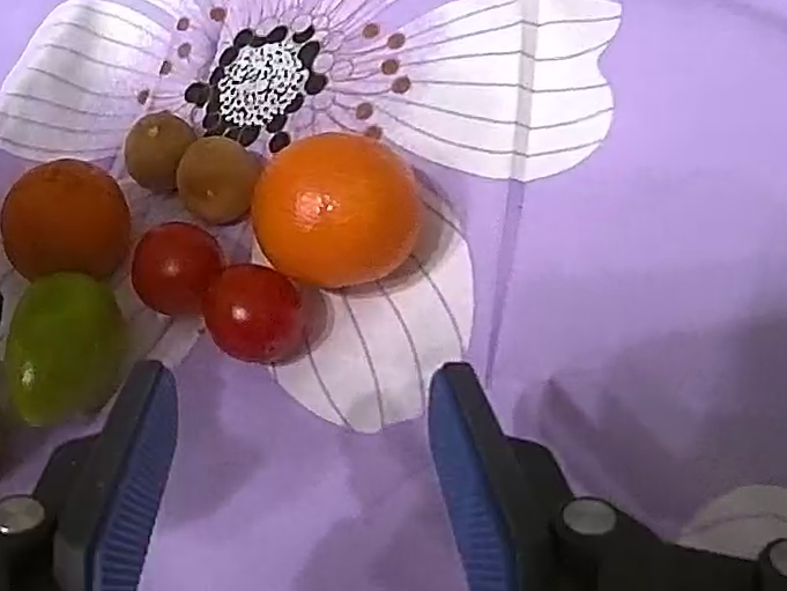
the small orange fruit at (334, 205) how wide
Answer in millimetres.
That'd be about 45 mm.
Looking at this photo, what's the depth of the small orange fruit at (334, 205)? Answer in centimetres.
Approximately 17.9 cm.
